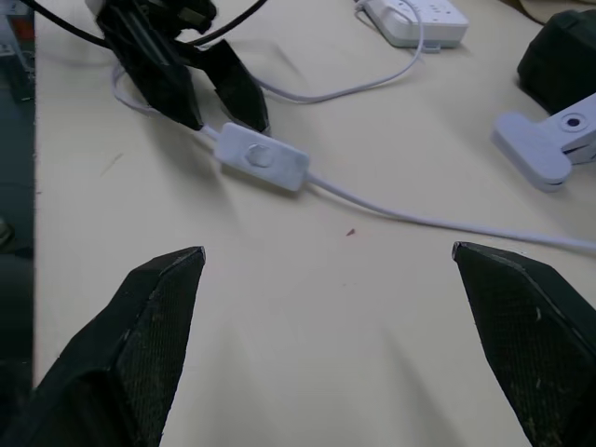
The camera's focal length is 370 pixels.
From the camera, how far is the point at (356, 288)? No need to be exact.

The depth is 20 centimetres.

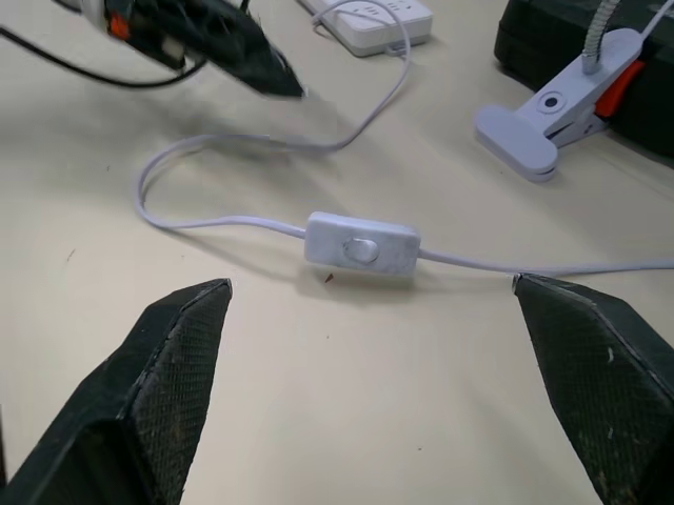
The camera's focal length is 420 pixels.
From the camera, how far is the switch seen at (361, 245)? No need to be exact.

The depth is 21 centimetres.

